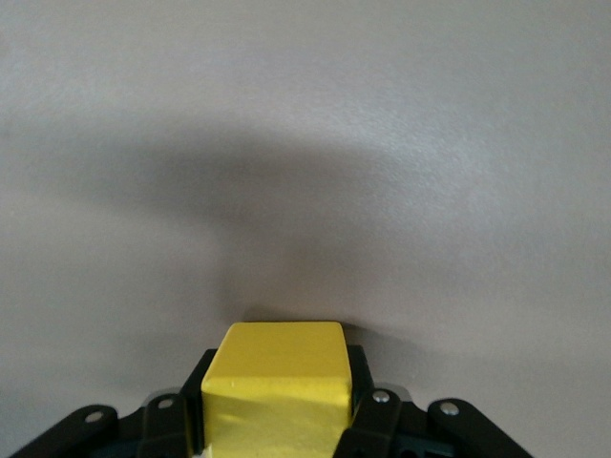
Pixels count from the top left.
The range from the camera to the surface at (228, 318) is 16.6 centimeters.
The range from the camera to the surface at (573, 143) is 14.7 centimeters.
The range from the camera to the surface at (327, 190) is 15.4 centimeters.
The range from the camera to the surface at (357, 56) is 14.4 centimeters.
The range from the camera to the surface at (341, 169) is 15.2 centimeters.
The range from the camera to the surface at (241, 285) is 16.3 centimeters.
